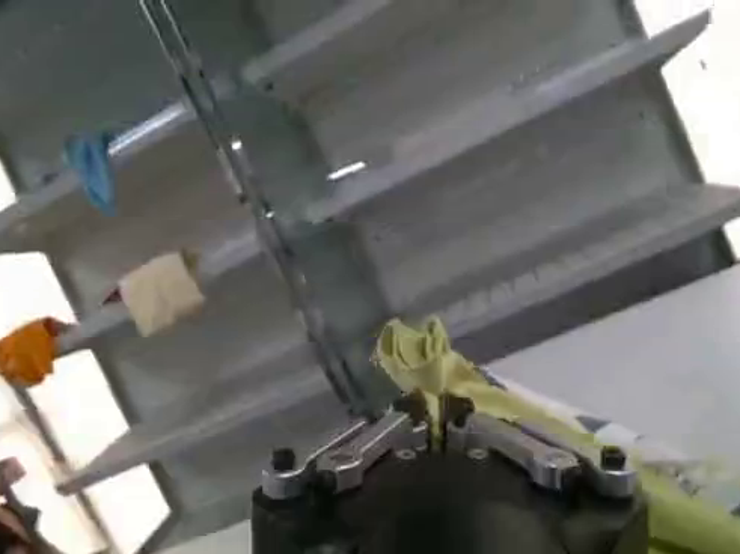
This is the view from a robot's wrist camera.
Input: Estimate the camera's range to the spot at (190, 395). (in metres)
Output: 1.68
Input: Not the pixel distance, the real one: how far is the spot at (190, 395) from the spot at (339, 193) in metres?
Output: 0.97
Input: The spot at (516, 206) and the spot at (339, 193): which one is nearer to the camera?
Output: spot at (339, 193)
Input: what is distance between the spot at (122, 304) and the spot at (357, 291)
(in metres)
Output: 0.59
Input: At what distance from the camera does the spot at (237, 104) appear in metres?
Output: 1.07
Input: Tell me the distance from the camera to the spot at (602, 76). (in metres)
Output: 0.94
